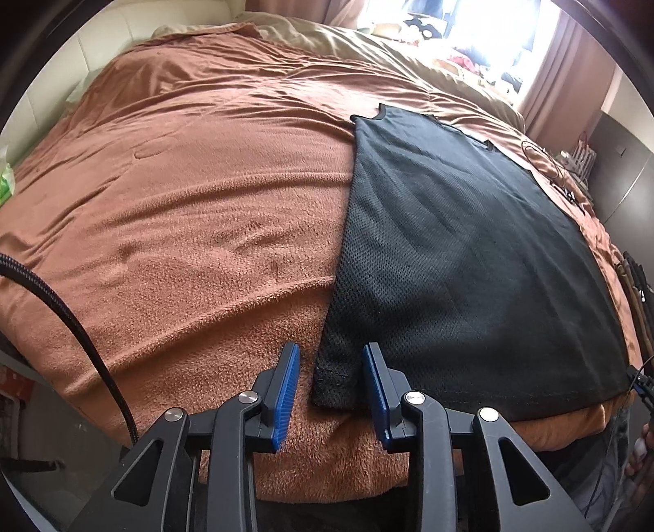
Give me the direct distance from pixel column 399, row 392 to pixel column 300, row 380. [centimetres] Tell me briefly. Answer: approx 4.8 centimeters
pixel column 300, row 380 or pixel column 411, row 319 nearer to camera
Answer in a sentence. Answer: That would be pixel column 300, row 380.
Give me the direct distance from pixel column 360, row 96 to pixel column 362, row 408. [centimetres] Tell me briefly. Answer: Best guess: 59.1 centimeters.
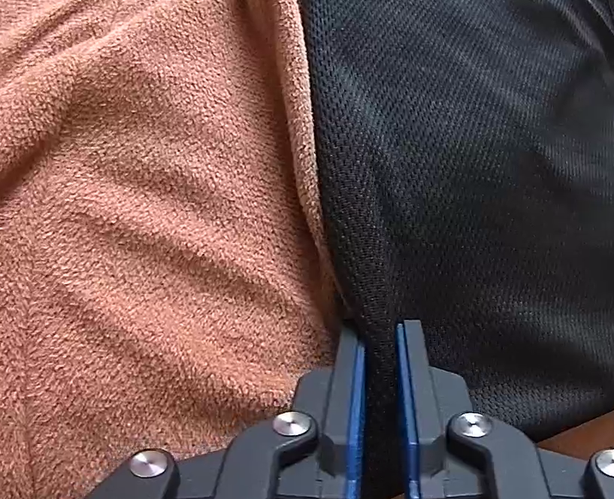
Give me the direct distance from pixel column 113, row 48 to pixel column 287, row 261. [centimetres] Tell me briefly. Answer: approx 7.9 centimeters
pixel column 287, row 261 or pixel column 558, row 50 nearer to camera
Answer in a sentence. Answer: That would be pixel column 287, row 261.
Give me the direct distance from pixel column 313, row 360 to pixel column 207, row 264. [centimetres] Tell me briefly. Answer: Best guess: 3.6 centimeters.
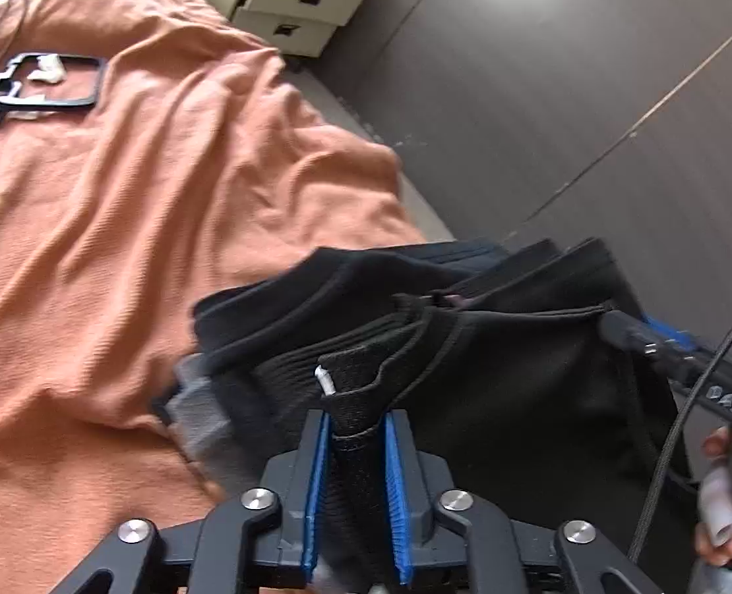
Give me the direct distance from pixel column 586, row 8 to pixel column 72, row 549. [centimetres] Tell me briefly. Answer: approx 119.5 centimeters
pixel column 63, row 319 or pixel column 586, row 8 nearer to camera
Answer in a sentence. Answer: That would be pixel column 63, row 319.
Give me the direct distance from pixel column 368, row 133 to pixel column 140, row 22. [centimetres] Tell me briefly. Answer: Best guess: 102.0 centimeters.
